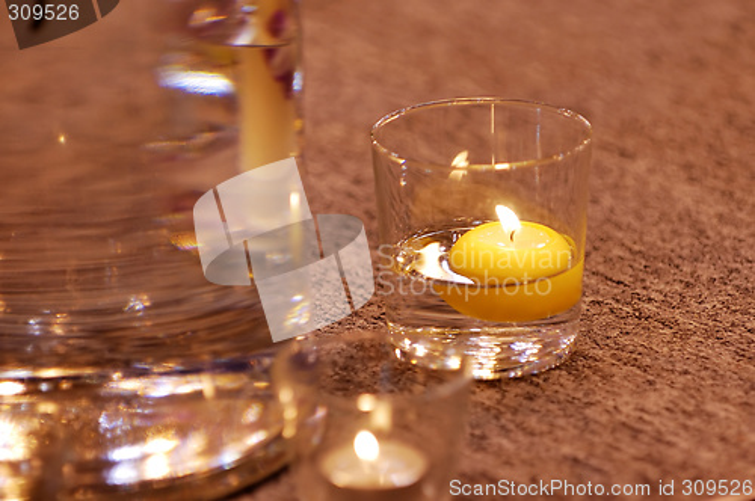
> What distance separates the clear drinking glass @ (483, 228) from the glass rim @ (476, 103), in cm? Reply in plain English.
The segment joining the clear drinking glass @ (483, 228) and the glass rim @ (476, 103) has a length of 5.6 cm.
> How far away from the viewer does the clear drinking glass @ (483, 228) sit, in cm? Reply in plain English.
The range from the camera to the clear drinking glass @ (483, 228) is 62.2 cm.
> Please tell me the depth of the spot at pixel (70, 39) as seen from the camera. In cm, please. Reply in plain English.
Along the camera's viewing axis, the spot at pixel (70, 39) is 57.4 cm out.
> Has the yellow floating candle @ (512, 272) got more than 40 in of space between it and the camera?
No
